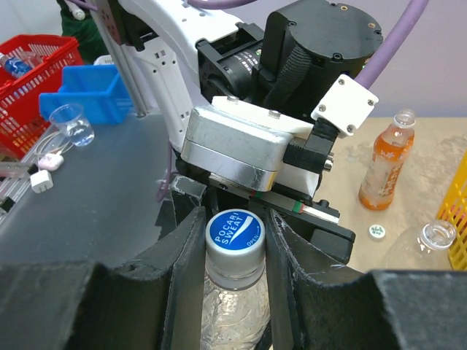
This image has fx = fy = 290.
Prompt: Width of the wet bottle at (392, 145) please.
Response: 0.050 m

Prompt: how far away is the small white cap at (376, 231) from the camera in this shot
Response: 0.538 m

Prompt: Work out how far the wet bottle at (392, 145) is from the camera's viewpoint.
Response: 0.451 m

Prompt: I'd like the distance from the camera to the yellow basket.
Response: 0.471 m

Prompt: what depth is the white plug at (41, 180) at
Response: 0.700 m

